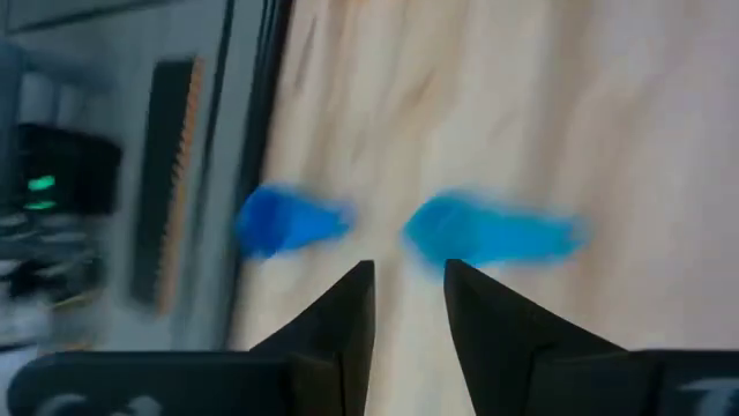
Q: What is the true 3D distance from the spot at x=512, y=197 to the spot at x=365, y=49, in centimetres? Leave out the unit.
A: 22.8
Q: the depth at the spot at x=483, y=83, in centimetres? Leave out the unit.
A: 34.1
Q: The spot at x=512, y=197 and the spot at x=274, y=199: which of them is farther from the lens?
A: spot at x=274, y=199
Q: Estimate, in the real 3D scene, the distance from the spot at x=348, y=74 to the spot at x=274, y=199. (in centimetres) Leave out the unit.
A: 16.6
